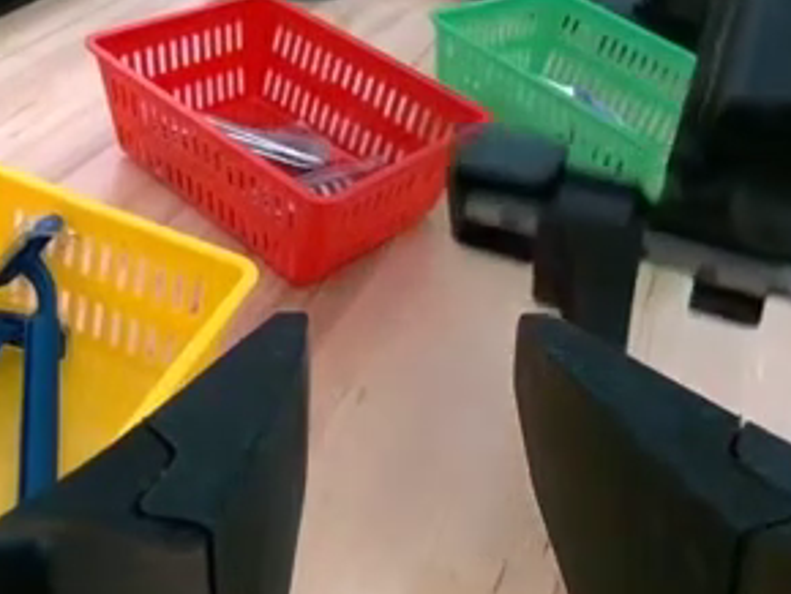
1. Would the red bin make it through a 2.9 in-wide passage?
no
